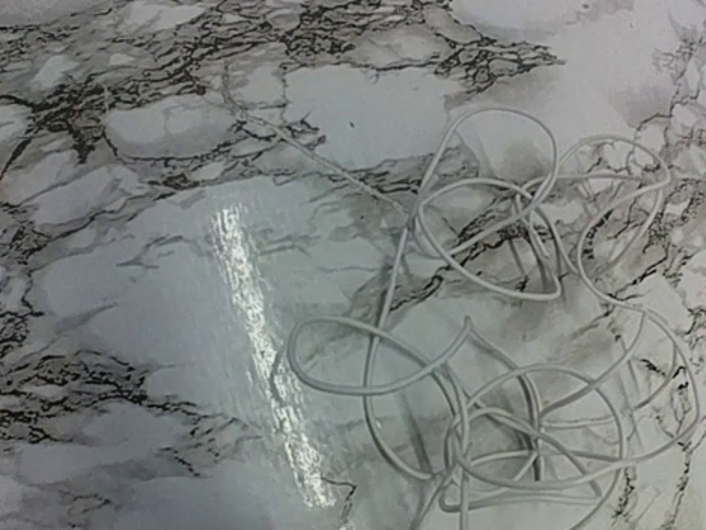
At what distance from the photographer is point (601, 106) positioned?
7.87 inches

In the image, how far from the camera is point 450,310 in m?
0.151

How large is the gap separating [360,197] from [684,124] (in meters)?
0.186

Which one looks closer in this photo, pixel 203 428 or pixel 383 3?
pixel 203 428

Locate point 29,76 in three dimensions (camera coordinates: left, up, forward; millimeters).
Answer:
(108, 64, 139)

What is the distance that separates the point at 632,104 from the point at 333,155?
15.2 centimetres

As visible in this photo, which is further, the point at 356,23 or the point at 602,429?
the point at 356,23

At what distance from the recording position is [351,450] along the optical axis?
0.131 meters

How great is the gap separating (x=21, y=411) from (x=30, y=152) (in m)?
0.075

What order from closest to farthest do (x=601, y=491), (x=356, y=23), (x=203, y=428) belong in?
(x=203, y=428), (x=601, y=491), (x=356, y=23)

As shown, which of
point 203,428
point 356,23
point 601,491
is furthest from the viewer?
point 356,23

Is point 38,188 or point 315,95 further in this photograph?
point 315,95

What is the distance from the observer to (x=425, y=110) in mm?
171

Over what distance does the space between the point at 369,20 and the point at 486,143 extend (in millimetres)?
65

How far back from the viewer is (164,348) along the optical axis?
127mm

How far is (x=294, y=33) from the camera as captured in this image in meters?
0.168

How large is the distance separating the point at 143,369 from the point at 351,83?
0.112 meters

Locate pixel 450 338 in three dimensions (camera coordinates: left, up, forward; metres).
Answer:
(-0.029, -0.022, 0.148)

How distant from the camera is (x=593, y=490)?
14.4 centimetres

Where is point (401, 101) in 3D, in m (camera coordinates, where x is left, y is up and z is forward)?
(-0.016, 0.057, 0.170)

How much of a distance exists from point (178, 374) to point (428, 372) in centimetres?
7.0

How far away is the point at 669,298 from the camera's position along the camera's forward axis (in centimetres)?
17.8

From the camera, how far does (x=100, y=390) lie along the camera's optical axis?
4.70 inches
